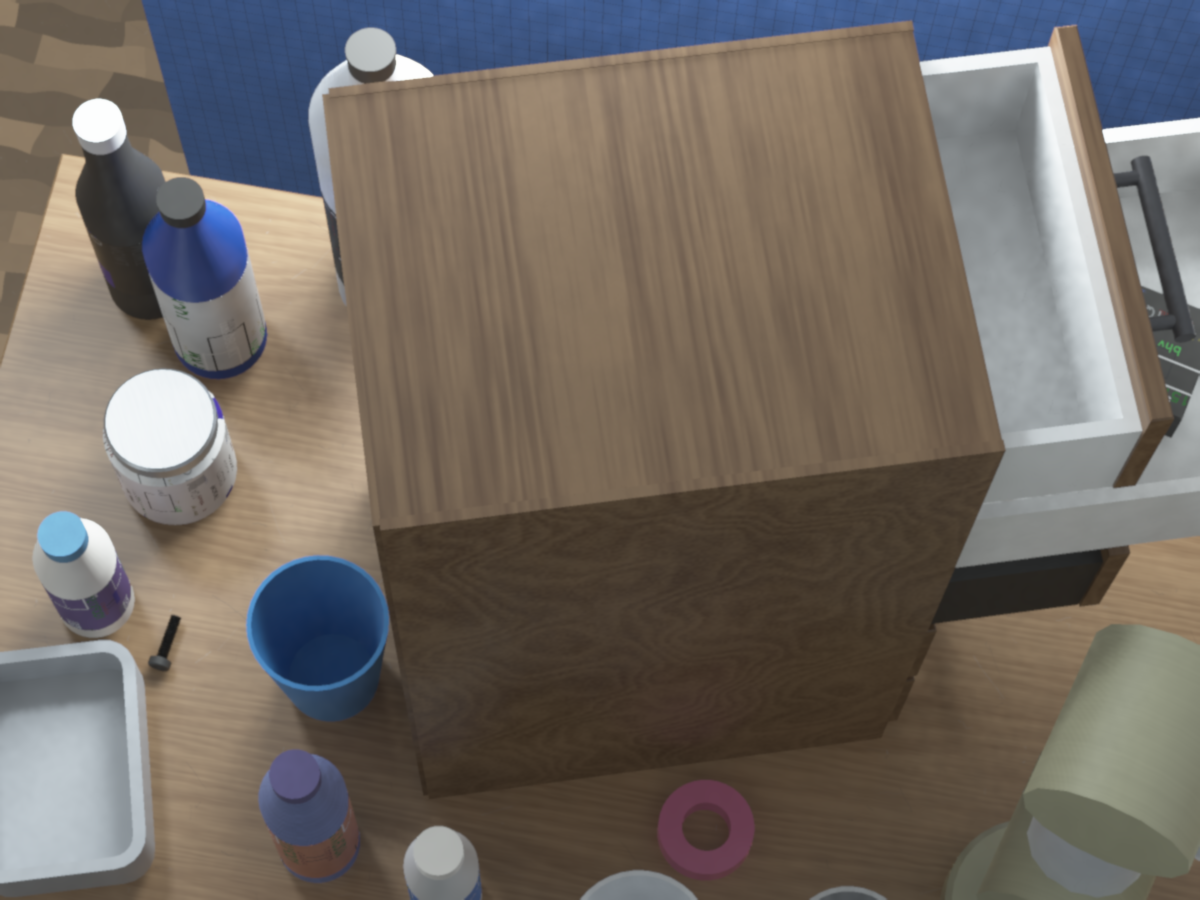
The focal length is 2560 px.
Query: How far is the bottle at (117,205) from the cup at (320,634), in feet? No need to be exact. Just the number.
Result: 1
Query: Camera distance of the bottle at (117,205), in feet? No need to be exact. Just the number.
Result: 5
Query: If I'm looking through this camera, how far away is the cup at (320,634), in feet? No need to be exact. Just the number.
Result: 6
